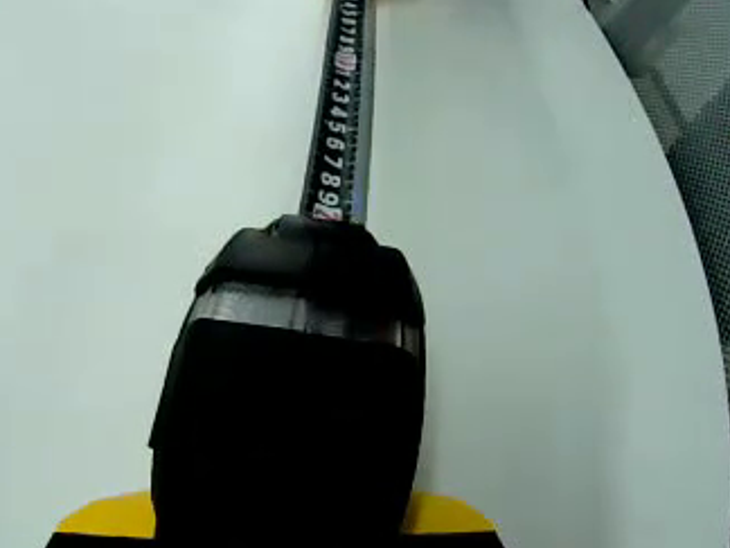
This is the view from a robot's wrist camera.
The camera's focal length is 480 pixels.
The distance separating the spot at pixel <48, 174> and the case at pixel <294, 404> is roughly 19.2 cm.
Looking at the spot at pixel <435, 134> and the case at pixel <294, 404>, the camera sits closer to the case at pixel <294, 404>.
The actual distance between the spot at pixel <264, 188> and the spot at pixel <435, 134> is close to 8.9 cm.
